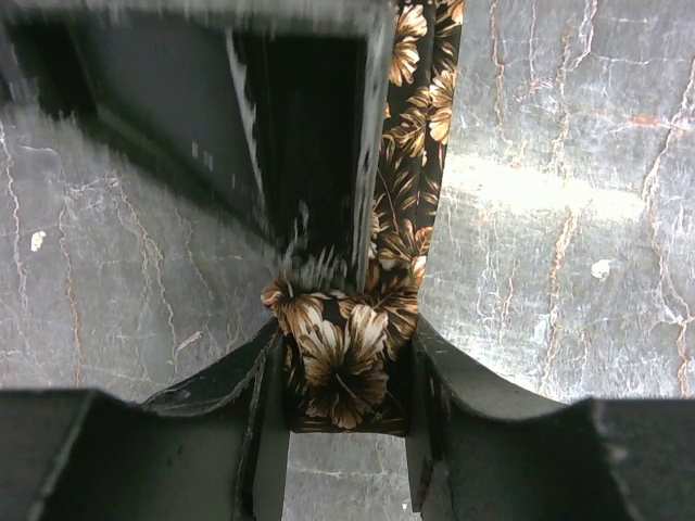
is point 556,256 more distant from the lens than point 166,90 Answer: yes
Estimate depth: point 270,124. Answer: about 8.4 cm
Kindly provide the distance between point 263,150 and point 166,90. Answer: about 2.1 cm
